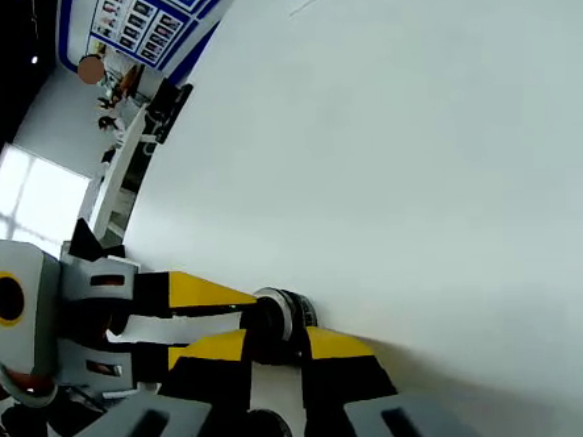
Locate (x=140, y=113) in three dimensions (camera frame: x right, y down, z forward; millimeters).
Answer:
(-1090, -746, 1697)

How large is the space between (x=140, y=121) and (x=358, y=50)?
6.432ft

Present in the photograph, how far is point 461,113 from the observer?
0.370ft

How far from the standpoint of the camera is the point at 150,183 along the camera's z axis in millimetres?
519

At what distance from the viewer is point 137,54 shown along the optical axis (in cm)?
255.8

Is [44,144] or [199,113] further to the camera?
[44,144]

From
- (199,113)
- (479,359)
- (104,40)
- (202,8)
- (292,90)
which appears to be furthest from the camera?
(104,40)

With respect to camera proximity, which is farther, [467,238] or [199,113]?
[199,113]

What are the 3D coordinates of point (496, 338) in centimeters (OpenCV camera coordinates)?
(7.7, 4.6, 7.6)

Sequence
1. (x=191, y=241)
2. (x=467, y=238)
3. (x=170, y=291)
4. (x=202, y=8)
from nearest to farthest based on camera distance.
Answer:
(x=467, y=238) < (x=170, y=291) < (x=191, y=241) < (x=202, y=8)

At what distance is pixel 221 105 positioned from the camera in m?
0.357

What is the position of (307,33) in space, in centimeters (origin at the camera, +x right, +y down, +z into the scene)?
(2.0, -20.1, 25.6)

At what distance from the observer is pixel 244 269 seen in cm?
19.6

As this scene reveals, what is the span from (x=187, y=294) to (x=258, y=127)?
0.177m

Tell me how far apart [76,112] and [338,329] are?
4.555 metres

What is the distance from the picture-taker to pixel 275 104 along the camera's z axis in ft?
0.806

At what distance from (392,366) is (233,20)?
2.490ft

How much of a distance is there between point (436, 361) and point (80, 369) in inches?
7.00

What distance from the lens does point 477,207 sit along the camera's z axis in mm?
98

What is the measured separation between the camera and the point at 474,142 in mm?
105

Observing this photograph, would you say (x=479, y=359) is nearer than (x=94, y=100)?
Yes

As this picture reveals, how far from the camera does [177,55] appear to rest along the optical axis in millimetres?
2585

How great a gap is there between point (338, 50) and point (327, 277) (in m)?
0.183
